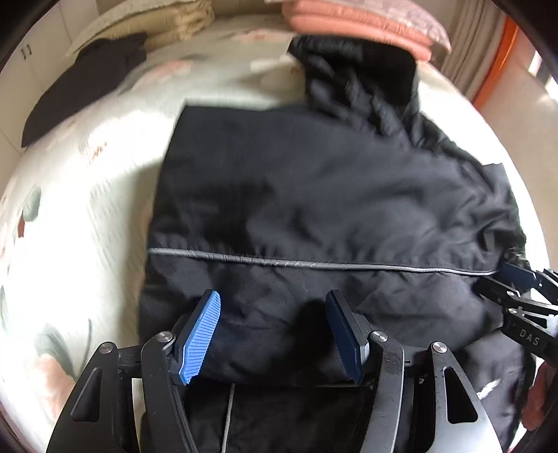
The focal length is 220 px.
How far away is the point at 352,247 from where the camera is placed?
13.4 cm

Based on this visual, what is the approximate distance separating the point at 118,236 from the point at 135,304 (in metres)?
0.082

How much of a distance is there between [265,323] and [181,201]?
0.317ft

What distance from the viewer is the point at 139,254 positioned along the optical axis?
188mm

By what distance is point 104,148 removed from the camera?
0.257m

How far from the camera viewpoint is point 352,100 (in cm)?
21.2

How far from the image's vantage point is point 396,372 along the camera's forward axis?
5.1 cm

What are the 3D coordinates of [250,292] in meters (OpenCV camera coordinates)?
(-0.015, 0.033, 0.123)

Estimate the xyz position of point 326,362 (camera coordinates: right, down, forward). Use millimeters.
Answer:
(31, 75, 111)

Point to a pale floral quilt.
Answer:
[87,208]

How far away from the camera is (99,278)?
0.174 m

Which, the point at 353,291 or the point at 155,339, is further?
the point at 353,291

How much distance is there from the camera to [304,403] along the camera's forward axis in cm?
11.1

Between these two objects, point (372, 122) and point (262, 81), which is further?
point (262, 81)

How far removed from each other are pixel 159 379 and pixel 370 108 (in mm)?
299

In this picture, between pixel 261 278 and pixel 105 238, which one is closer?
pixel 261 278

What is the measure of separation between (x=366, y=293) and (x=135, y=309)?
19.8cm

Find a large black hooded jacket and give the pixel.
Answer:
[314, 194]

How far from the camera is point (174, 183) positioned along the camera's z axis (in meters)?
0.141
